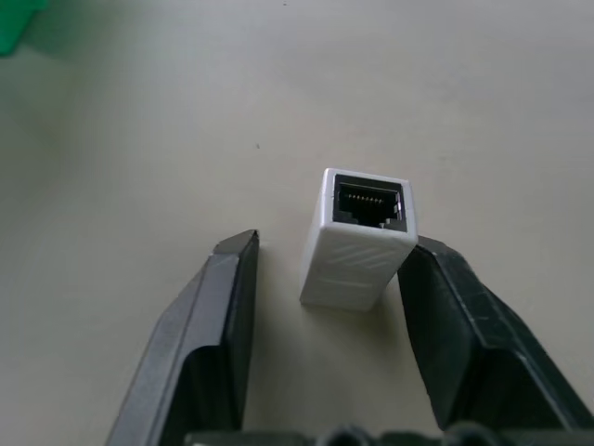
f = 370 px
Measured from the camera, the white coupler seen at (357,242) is 80 millimeters away.
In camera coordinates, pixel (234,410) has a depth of 69 millimeters.
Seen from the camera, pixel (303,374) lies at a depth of 89 millimeters.
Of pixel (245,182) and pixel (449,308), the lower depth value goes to pixel (449,308).
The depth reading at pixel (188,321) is 65 millimeters.
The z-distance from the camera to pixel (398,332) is 98 millimeters.
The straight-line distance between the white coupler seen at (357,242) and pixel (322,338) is 30 millimeters.
